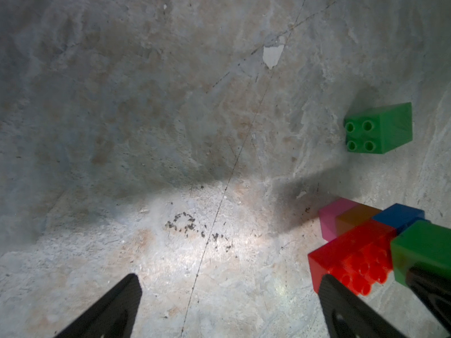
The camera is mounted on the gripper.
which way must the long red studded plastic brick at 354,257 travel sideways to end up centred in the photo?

left

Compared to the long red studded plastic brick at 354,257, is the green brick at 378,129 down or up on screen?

up

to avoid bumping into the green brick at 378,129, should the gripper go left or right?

left

